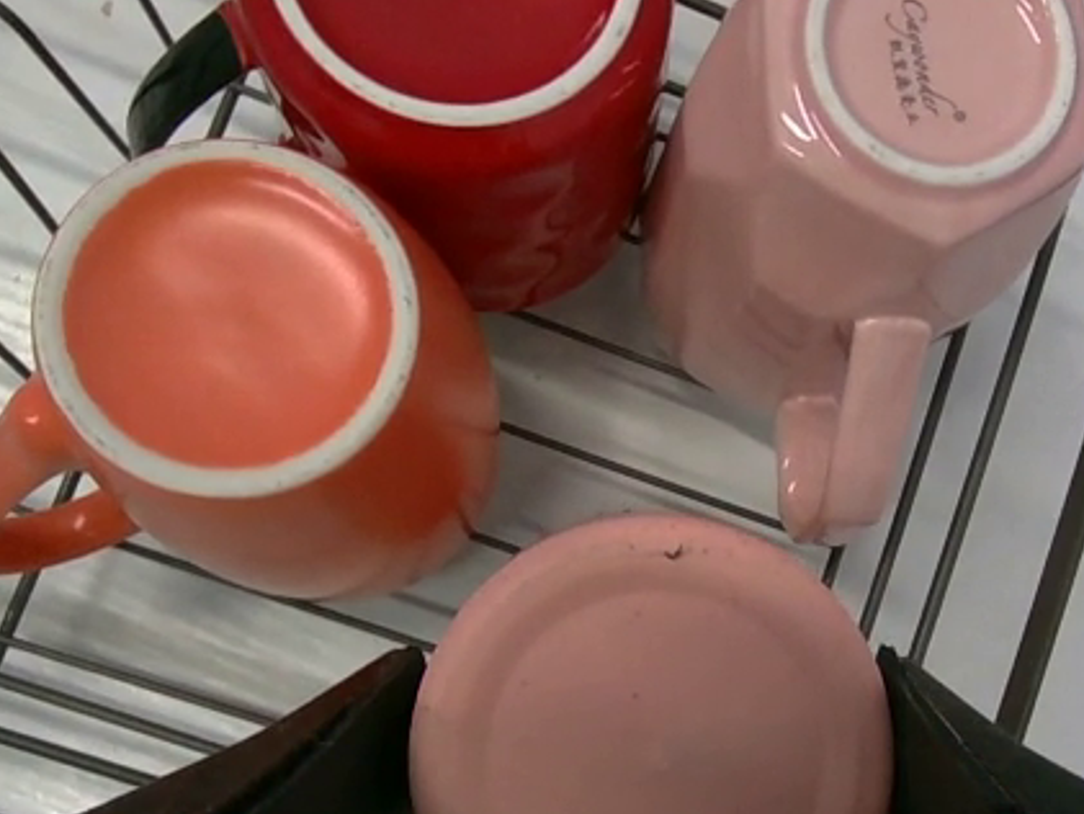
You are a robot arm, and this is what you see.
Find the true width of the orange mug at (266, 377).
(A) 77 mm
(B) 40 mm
(A)
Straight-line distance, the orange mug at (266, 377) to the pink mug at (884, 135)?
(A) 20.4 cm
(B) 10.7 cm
(B)
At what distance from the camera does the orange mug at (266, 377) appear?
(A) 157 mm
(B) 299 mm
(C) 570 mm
(A)
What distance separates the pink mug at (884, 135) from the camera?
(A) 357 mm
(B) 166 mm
(B)
